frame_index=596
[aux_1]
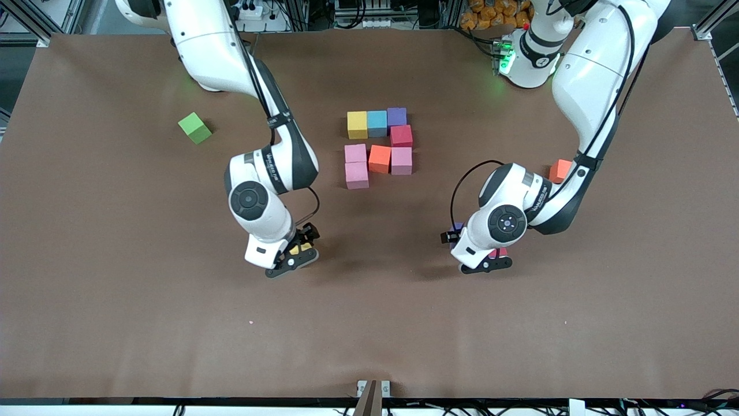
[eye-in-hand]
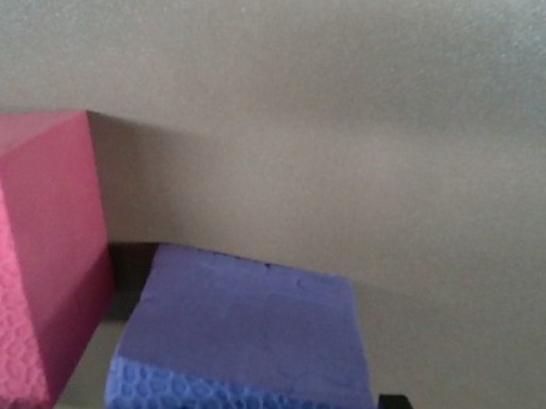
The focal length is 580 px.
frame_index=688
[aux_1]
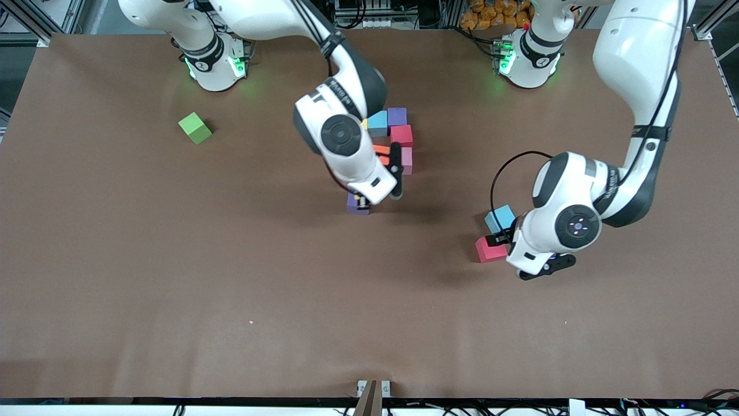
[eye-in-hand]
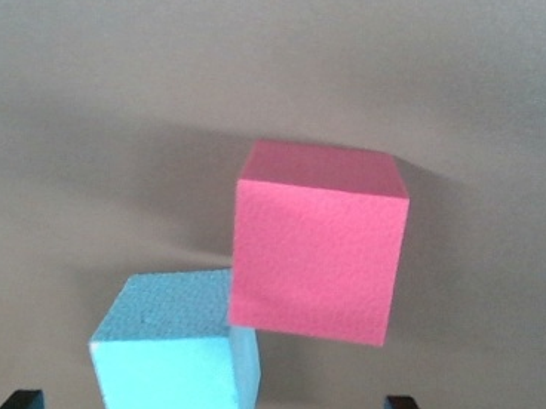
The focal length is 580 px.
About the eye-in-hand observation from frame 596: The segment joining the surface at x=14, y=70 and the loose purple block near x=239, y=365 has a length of 4.1 in.
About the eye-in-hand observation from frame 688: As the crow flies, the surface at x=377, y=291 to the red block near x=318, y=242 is 1.1 in.
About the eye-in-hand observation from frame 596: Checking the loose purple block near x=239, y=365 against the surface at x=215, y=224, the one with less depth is the loose purple block near x=239, y=365.
